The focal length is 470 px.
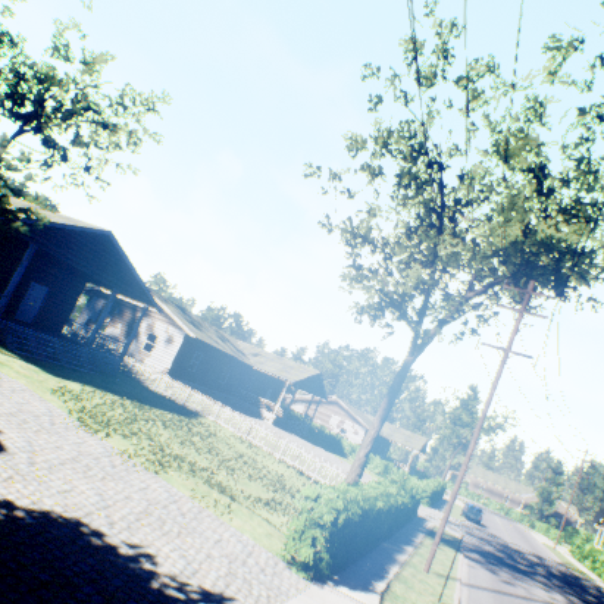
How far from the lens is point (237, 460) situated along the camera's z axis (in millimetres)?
21657

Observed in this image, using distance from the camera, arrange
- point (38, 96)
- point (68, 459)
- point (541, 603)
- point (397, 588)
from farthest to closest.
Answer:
point (38, 96)
point (541, 603)
point (397, 588)
point (68, 459)

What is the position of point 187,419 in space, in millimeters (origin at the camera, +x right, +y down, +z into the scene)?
(-5922, 6290, 24693)

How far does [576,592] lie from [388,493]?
17042mm

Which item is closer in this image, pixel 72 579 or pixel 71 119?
pixel 72 579

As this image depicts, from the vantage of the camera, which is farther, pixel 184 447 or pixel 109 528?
pixel 184 447

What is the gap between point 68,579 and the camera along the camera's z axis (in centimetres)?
690

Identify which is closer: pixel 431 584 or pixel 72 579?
pixel 72 579

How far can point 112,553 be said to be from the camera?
818 centimetres

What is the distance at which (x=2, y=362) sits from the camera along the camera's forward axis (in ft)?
58.0

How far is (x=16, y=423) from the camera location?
12358mm

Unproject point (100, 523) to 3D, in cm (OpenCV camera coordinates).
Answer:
(-389, 436, 907)

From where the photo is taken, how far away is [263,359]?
1866 inches

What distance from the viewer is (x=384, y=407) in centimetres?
2343

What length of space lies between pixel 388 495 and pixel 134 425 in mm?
10218

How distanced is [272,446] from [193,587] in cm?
2181

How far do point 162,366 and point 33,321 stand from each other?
1035 cm

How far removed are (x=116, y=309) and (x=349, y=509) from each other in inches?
1287

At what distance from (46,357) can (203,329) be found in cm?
1955

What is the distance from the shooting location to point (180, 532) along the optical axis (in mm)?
10321

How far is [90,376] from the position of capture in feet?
74.2

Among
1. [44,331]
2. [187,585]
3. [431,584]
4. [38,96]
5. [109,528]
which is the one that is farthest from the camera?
[38,96]

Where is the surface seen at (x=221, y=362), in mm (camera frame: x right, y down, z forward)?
(-6945, 5530, 41734)
